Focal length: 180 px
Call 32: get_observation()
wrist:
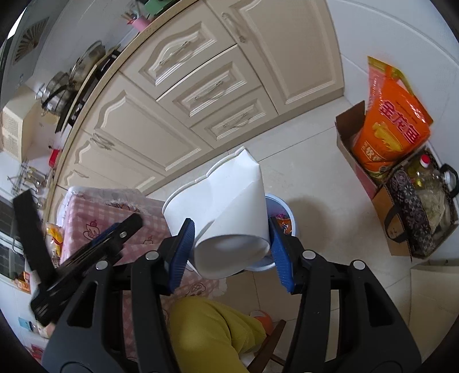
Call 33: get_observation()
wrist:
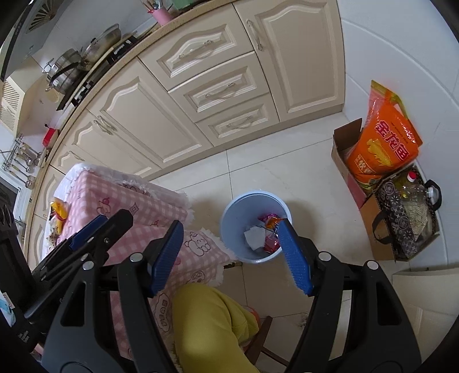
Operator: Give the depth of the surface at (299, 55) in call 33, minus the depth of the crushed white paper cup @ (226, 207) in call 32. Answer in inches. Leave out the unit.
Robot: 18.0
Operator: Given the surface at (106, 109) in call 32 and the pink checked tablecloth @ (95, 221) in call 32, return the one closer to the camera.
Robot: pink checked tablecloth @ (95, 221) in call 32
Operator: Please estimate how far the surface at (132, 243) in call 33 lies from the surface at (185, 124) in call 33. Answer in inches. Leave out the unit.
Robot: 28.2
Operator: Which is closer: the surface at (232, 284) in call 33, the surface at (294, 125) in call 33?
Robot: surface at (232, 284) in call 33
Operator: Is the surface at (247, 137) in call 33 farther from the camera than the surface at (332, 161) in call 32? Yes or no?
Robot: Yes.
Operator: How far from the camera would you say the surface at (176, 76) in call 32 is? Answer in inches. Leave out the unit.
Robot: 23.1
